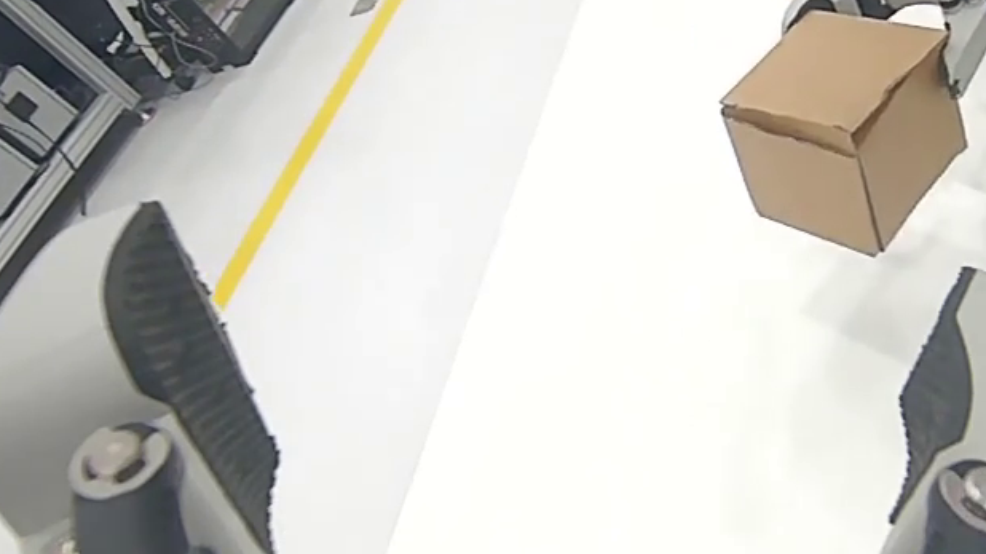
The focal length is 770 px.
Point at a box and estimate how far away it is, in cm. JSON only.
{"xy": [843, 125], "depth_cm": 34.0}
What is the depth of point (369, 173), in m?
2.121
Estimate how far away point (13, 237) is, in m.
2.634
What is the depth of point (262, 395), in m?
1.775
